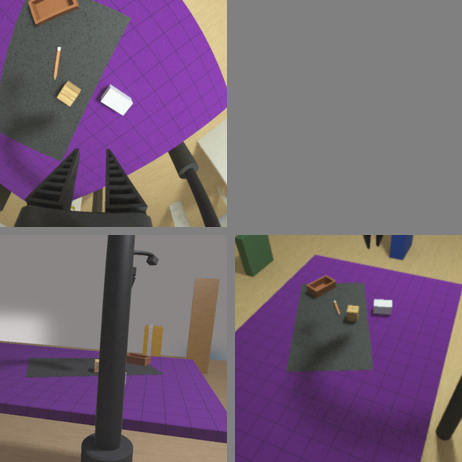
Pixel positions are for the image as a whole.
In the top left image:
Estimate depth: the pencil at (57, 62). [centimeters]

37 cm

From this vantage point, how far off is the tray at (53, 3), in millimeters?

302 mm

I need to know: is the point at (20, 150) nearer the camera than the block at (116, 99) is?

no

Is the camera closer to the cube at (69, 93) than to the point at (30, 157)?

yes

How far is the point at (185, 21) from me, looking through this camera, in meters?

0.33 m

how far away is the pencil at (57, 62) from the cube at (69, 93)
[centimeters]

9 cm

